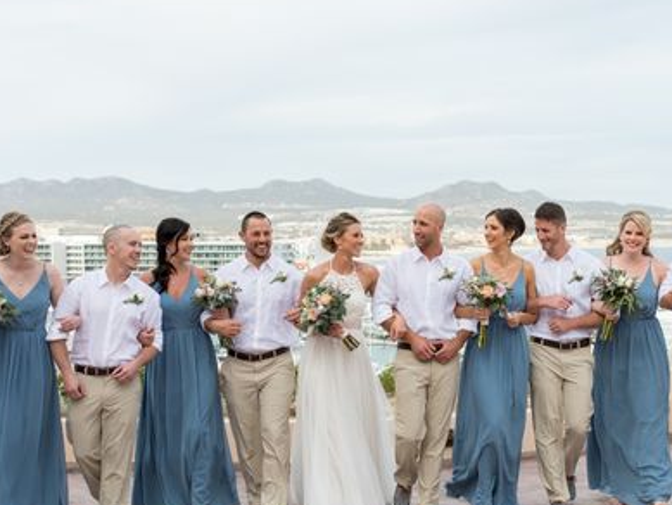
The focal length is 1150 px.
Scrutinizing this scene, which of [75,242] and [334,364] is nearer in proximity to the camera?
[334,364]

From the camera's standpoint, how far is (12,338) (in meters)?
7.27

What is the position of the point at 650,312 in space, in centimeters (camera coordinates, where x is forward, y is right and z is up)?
(823, 228, -43)

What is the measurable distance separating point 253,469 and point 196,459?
400 mm

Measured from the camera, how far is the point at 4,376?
7251 millimetres

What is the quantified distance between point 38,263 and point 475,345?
9.81ft

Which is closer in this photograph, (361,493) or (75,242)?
(361,493)

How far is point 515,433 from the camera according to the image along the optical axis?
8.05 meters

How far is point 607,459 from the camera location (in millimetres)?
8432

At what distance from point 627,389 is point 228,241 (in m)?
3.25

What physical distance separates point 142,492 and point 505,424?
2575 millimetres

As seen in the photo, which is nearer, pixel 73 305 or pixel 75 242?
pixel 73 305

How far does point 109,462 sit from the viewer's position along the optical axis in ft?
24.4

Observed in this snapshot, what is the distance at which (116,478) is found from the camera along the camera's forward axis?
7410 millimetres

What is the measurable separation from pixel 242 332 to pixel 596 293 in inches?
98.0

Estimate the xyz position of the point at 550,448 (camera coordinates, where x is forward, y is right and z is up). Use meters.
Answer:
(8.10, 1.53, -1.40)

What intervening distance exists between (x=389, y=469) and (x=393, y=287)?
4.50 ft

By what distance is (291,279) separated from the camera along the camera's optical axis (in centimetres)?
790

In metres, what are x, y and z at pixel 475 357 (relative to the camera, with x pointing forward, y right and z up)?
(8.06, 0.99, -0.74)

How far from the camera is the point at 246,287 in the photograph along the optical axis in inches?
307

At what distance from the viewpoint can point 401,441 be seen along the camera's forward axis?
7.93 meters
